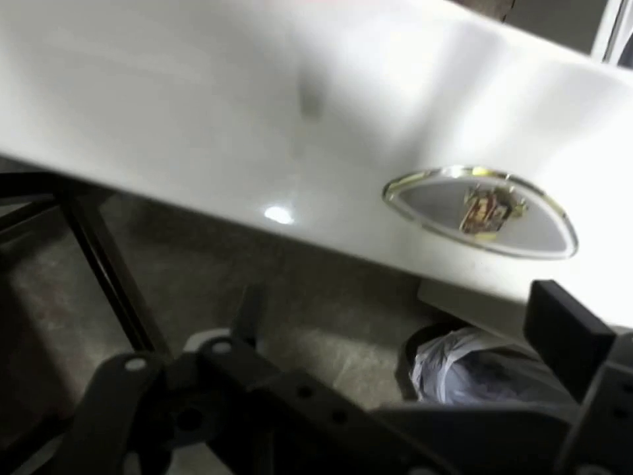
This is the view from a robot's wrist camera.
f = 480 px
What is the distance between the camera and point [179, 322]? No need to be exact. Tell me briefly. Measured from the camera, point [179, 322] is 106 cm away.
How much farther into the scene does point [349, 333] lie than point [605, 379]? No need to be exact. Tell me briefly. The extra depth of point [349, 333] over point [605, 379] is 100 cm.
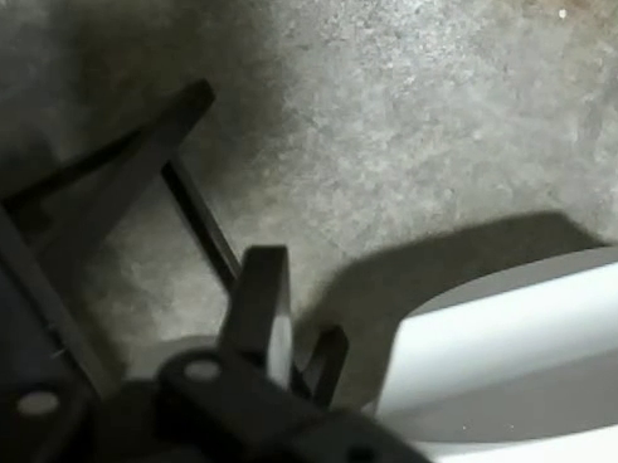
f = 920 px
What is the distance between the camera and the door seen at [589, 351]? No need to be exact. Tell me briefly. Measured from the camera, the door seen at [589, 351] is 71 cm away.
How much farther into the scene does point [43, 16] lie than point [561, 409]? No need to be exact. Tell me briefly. The extra depth of point [43, 16] over point [561, 409] is 69 cm.
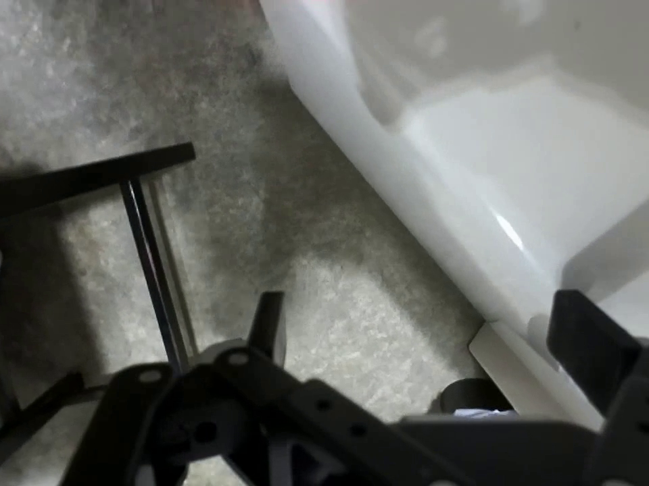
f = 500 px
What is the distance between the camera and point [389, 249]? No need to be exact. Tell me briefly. Measured from the camera, point [389, 249] is 103 cm away.
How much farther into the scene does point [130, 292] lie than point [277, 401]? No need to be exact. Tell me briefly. The extra depth of point [130, 292] over point [277, 401] is 96 cm.
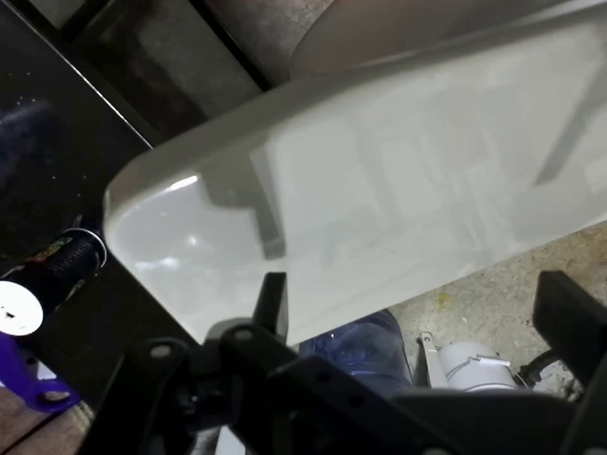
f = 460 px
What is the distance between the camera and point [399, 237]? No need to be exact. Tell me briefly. Measured from the camera, point [399, 237] is 17 cm away.
